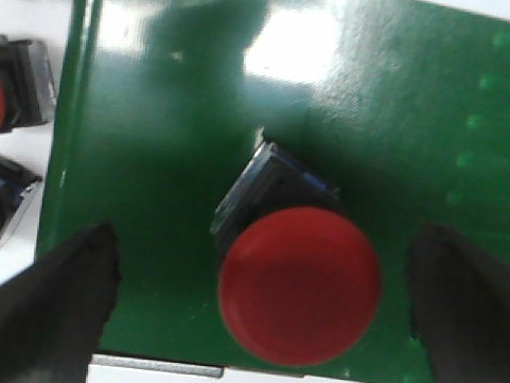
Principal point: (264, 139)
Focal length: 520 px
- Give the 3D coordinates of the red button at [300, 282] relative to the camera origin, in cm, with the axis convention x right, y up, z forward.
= (1.0, -3.8, 14.0)
